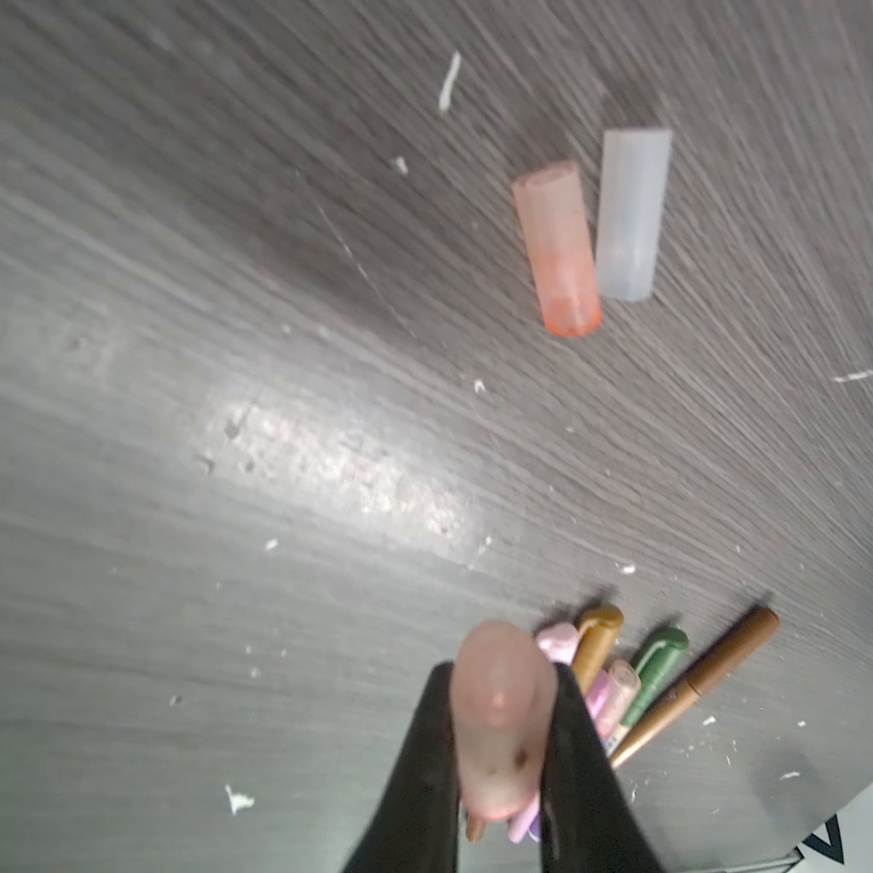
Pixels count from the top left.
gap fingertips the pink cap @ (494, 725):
2.2cm
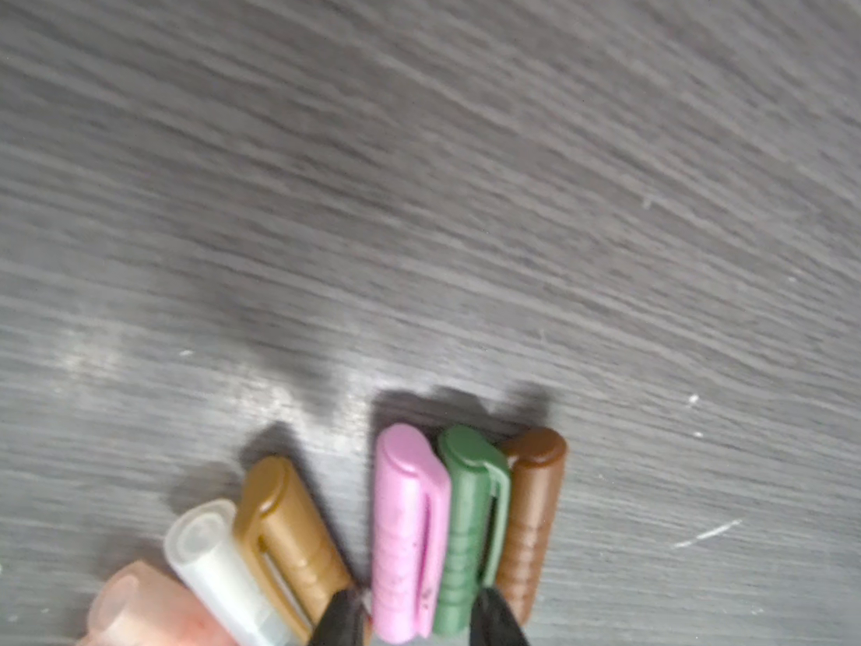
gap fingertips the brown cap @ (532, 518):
4.0cm
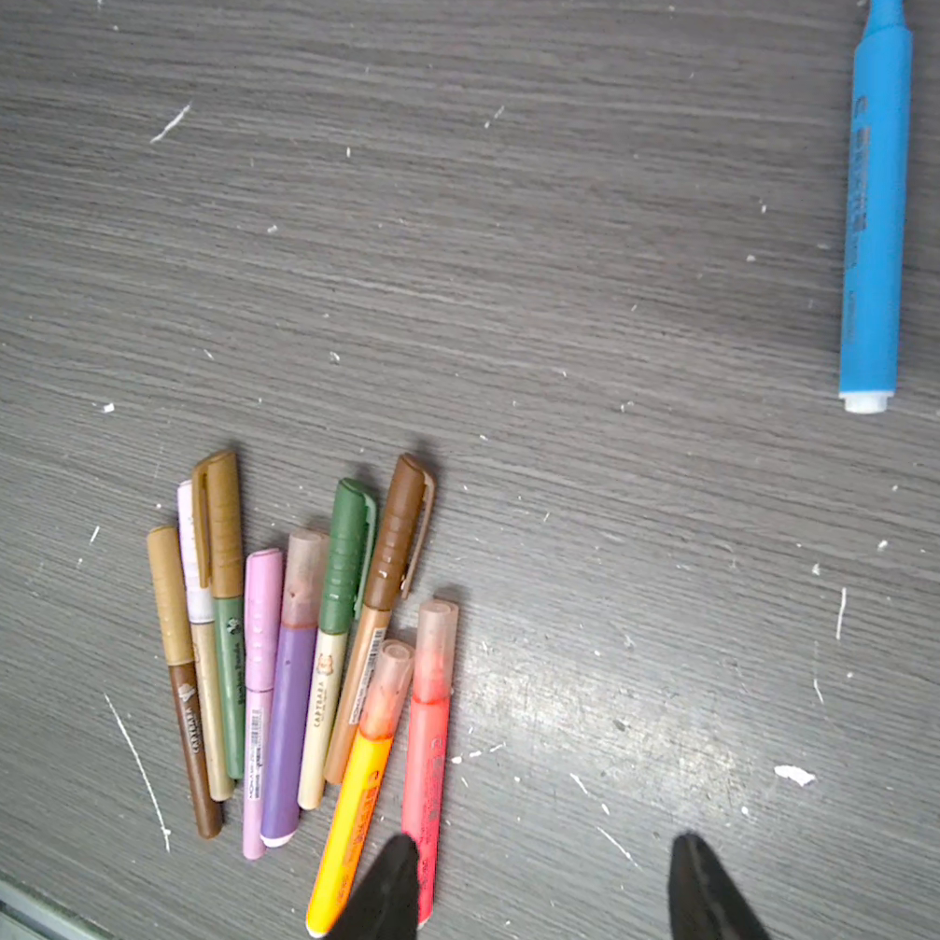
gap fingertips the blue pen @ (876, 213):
18.0cm
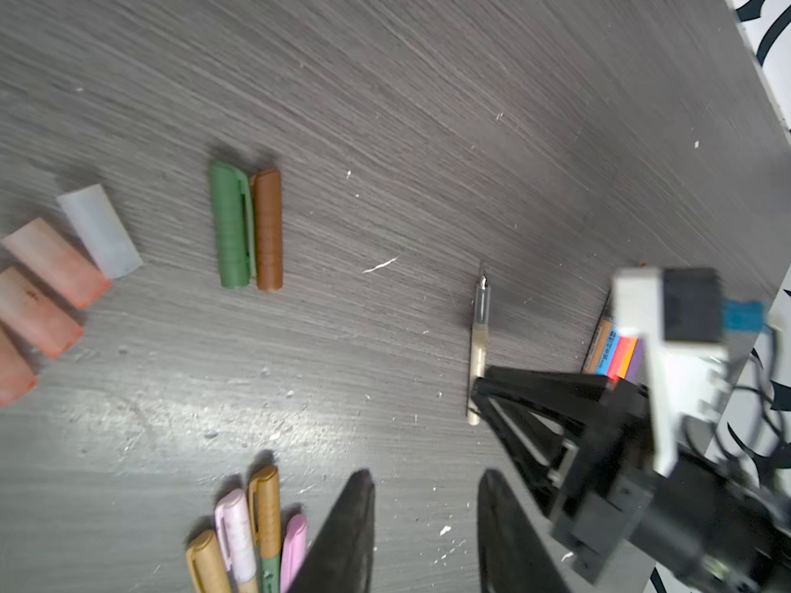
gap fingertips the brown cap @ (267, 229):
14.8cm
